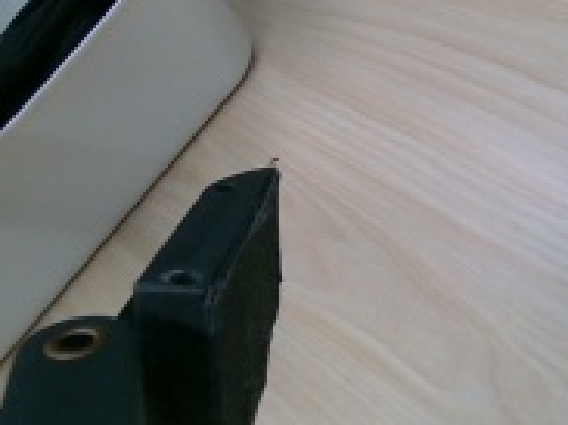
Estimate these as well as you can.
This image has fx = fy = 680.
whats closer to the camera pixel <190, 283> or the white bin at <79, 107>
Pixel <190, 283>, by the look of it.

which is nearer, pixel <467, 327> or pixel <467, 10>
Pixel <467, 327> is nearer.

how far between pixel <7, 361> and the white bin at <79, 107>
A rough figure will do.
Best guess: 15 cm.

